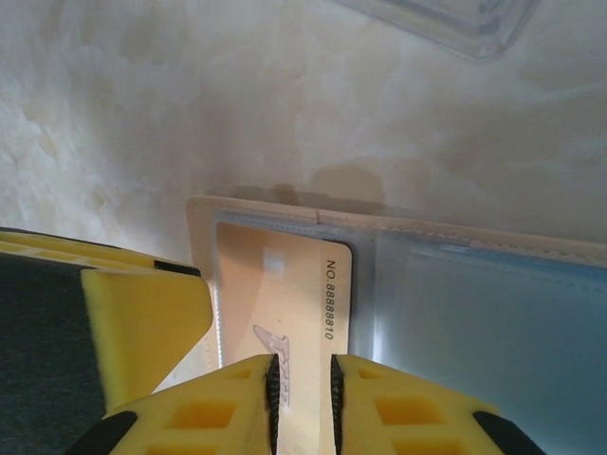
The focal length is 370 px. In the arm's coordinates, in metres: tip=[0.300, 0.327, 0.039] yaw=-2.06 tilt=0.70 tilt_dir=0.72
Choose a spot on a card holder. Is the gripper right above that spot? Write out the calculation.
Card holder: at (199, 218)
Spot straight below the gripper: (348, 340)
Gap right in the picture ≈ -0.074 m
Gap up in the picture ≈ 0.026 m
Picture right, in the arm's axes = (cos(yaw), sin(yaw)) = (cos(-2.06), sin(-2.06)) = (-0.470, -0.883)
Picture up, in the arm's axes = (-sin(yaw), cos(yaw)) = (0.883, -0.470)
Move = gap right × picture right + gap up × picture up = -0.074 × (-0.470, -0.883) + 0.026 × (0.883, -0.470) = (0.058, 0.053) m
Goal = tip + move = (0.300, 0.327) + (0.058, 0.053) = (0.358, 0.380) m
Length of the move = √(0.058² + 0.053²) = 0.079 m
Lined up (within 0.02 m)? 0.079 ≥ 0.02, so no
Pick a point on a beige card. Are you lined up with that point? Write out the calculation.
Beige card: at (285, 284)
Spot straight below the gripper: (348, 340)
Gap right in the picture ≈ -0.023 m
Gap up in the picture ≈ 0.011 m
Picture right, in the arm's axes = (cos(yaw), sin(yaw)) = (cos(-2.06), sin(-2.06)) = (-0.470, -0.883)
Picture up, in the arm's axes = (-sin(yaw), cos(yaw)) = (0.883, -0.470)
Move = gap right × picture right + gap up × picture up = -0.023 × (-0.470, -0.883) + 0.011 × (0.883, -0.470) = (0.021, 0.015) m
Goal = tip + move = (0.300, 0.327) + (0.021, 0.015) = (0.321, 0.342) m
Length of the move = √(0.021² + 0.015²) = 0.026 m
Lined up (within 0.02 m)? 0.026 ≥ 0.02, so no
